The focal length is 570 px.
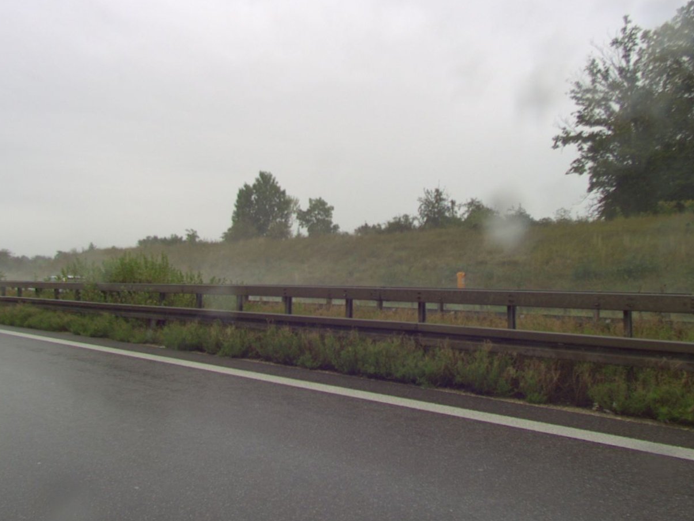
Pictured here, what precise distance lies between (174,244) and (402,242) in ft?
119

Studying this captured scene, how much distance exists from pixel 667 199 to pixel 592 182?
18.8 feet

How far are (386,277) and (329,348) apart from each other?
2992 cm

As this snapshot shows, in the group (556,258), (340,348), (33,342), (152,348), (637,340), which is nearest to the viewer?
(637,340)

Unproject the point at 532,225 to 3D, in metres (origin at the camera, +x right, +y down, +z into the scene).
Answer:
(13.23, -2.43, 41.53)

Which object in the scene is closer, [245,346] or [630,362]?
[630,362]

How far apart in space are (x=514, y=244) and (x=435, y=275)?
5600 mm

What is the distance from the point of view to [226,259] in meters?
56.1

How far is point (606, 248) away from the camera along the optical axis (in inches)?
1281

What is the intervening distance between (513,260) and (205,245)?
39345 millimetres

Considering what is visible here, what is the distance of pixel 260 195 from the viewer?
76.6 metres

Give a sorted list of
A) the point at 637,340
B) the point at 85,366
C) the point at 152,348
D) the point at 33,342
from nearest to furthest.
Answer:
1. the point at 637,340
2. the point at 152,348
3. the point at 33,342
4. the point at 85,366

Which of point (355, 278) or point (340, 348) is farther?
point (355, 278)

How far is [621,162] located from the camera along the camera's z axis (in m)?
43.8

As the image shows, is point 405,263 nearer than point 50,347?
No

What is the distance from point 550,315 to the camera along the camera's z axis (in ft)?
28.8

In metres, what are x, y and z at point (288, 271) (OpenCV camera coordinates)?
(-4.85, 0.88, 46.88)

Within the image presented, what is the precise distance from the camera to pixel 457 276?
30359 millimetres

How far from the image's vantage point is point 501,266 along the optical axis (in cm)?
3499

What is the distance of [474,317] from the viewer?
9.27 meters

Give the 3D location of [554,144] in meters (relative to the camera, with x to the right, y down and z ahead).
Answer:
(17.36, -9.44, 48.74)

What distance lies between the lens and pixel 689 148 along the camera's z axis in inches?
1811

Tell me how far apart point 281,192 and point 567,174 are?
132 ft
